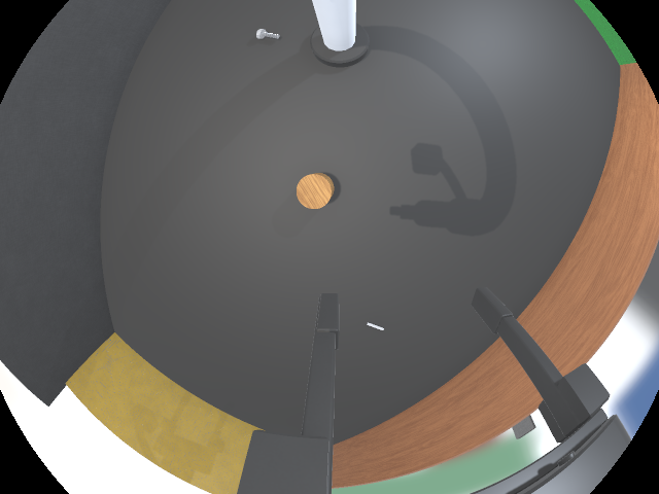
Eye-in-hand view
**depth of the bolt at x=264, y=34
Give it in m. Roughly is fine. Format: JSON**
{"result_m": 0.24}

**depth of the cylinder at x=315, y=190
Give it in m. Roughly is fine. Format: JSON**
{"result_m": 0.30}

**depth of the point at x=300, y=55
Give it in m. Roughly is fine. Format: JSON**
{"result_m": 0.26}

**depth of the point at x=268, y=5
Give it in m. Roughly is fine. Format: JSON**
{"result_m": 0.22}

**depth of the point at x=459, y=430
Give it in m. Roughly is fine. Format: JSON**
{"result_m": 0.34}

**depth of the point at x=396, y=54
Give it in m. Roughly is fine. Format: JSON**
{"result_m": 0.24}

